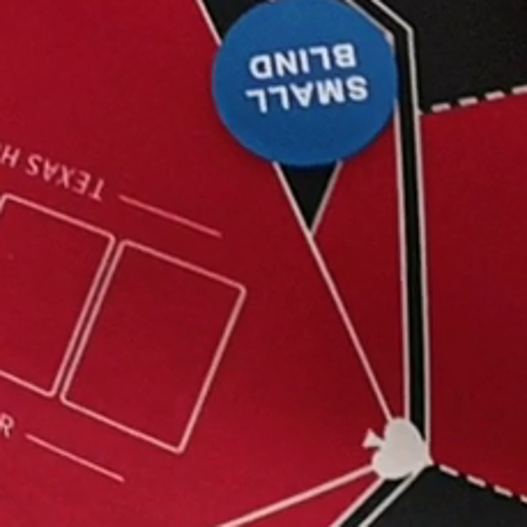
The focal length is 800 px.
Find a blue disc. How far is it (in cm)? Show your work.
Position in the image: (302, 65)
Edges: (212, 80), (396, 80)
Size in the image = 396 - 212 = 184 px
Physical size: about 4.8 cm
Distance = focal length * physical size / size in the image = 800 * 4.8 / 184 = 20.9 cm
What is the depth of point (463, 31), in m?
0.203
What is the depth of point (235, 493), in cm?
19.9
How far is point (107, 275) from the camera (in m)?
0.206
